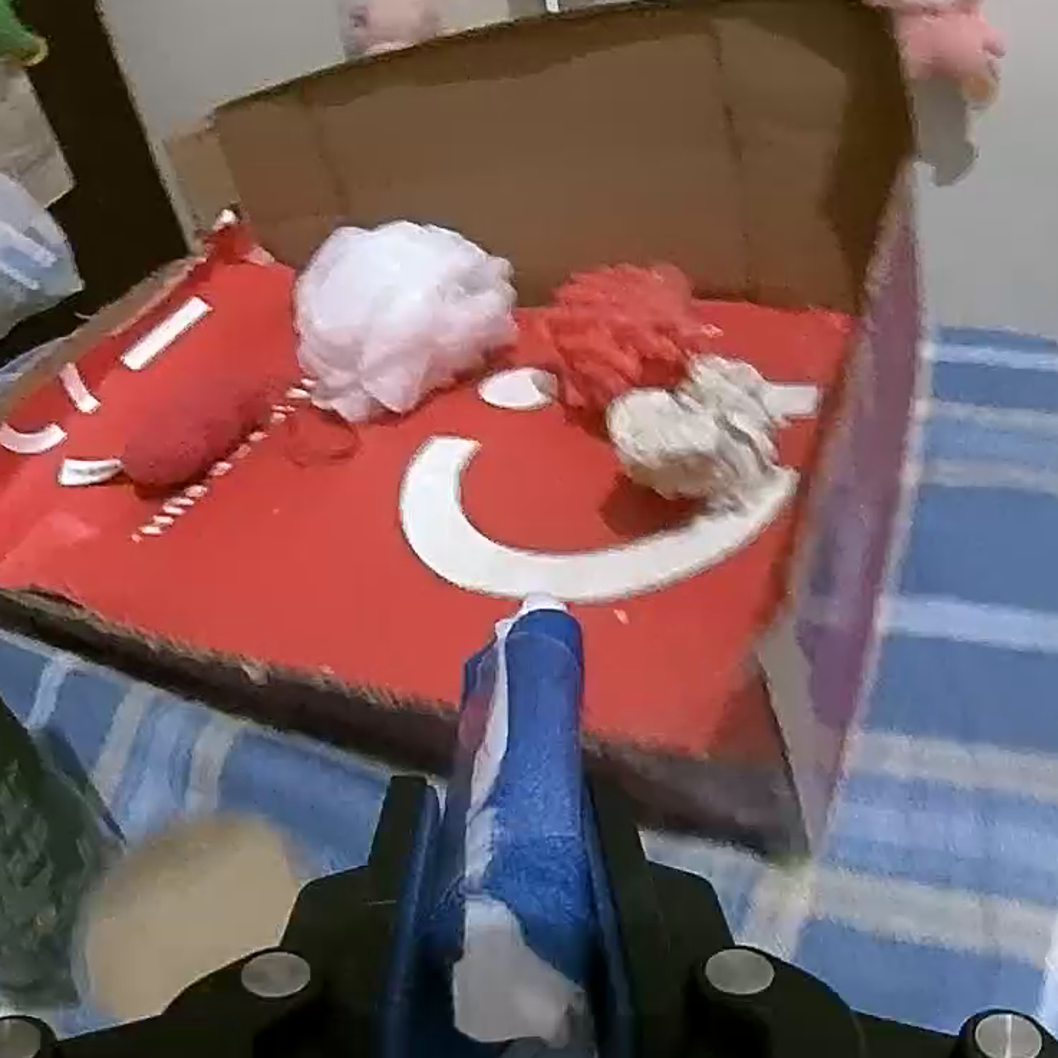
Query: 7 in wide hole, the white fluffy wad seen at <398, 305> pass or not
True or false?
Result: True
